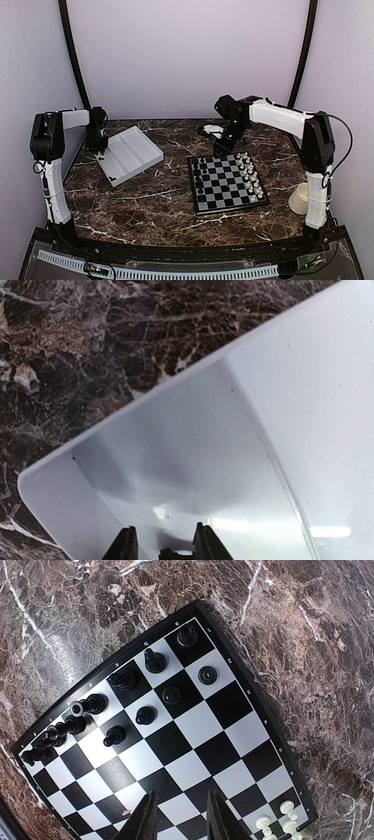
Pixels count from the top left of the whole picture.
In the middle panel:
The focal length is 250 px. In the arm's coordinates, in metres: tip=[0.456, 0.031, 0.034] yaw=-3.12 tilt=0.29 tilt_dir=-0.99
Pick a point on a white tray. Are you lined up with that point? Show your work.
White tray: at (173, 441)
Going straight down, the gripper lands at: (170, 518)
Gap right in the picture: about 0.002 m
Gap up in the picture: about 0.038 m
Picture right, in the arm's axes = (cos(yaw), sin(yaw)) = (cos(-3.12), sin(-3.12)) = (-1.000, -0.022)
Picture up, in the arm's axes = (-sin(yaw), cos(yaw)) = (0.022, -1.000)
Move = gap right * picture right + gap up * picture up = 0.002 * (-1.000, -0.022) + 0.038 * (0.022, -1.000) = (-0.001, -0.038) m
Goal = tip + move = (0.456, 0.031) + (-0.001, -0.038) = (0.455, -0.007) m
Length of the move = sqrt((-0.001)^2 + (-0.038)^2) = 0.038 m
Lined up (within 0.02 m)? 0.038 >= 0.02, so no
